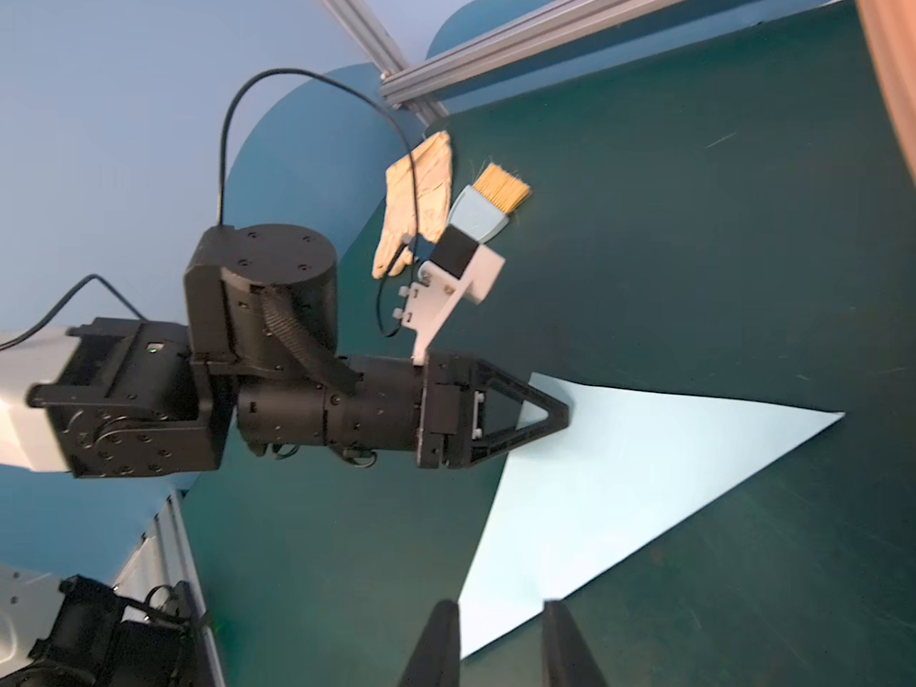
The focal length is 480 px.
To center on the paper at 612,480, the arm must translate right.
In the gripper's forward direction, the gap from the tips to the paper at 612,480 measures 7.3 inches.
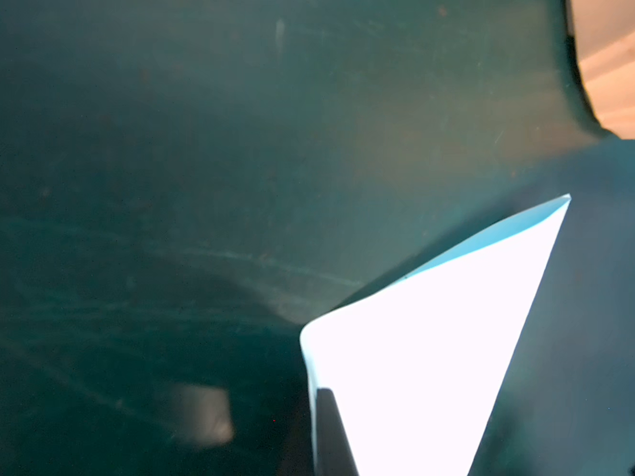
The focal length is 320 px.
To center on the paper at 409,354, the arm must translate right.
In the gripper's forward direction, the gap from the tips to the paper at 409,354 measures 0.8 inches.
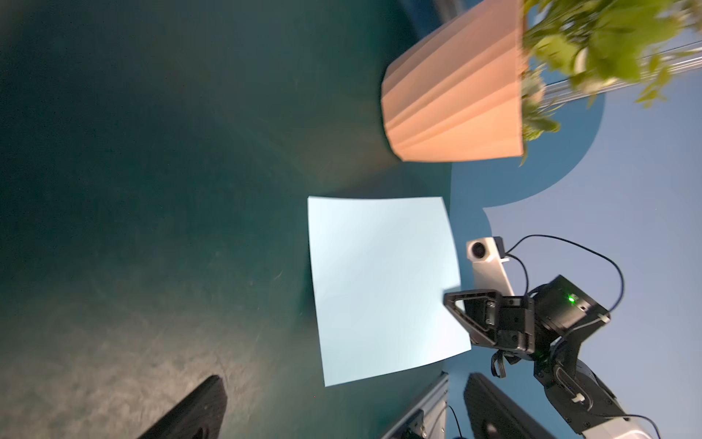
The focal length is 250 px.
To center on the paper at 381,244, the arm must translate right.
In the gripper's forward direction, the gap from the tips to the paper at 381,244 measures 7.9 inches.
